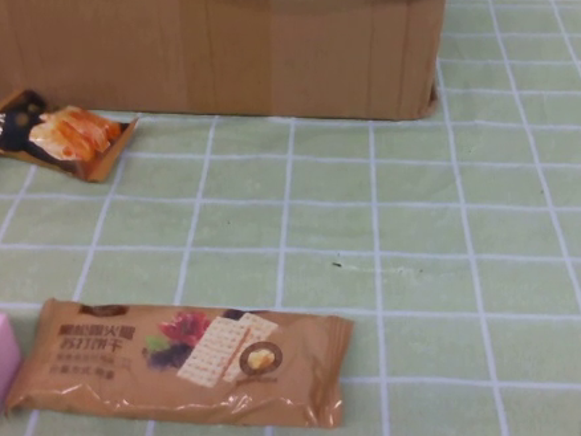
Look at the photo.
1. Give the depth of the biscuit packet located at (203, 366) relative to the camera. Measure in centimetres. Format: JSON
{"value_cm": 33.2}
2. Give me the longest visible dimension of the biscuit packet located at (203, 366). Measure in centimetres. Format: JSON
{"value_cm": 12.7}
